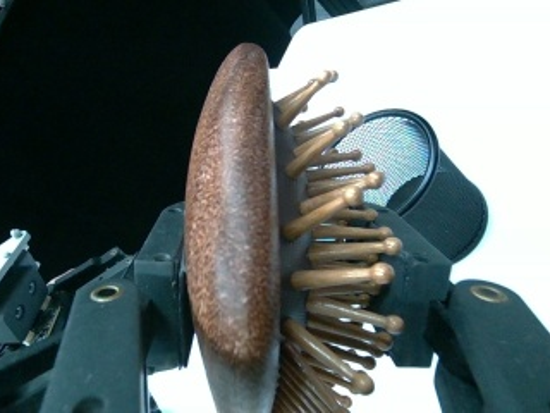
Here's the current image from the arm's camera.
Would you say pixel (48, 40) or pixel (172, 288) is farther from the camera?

pixel (48, 40)

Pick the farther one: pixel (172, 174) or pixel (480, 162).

pixel (172, 174)

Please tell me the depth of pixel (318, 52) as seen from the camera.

21.4 inches

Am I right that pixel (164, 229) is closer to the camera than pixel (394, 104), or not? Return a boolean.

true

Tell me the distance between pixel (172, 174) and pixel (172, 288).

50.6 inches

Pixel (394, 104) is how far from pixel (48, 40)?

39.1 inches

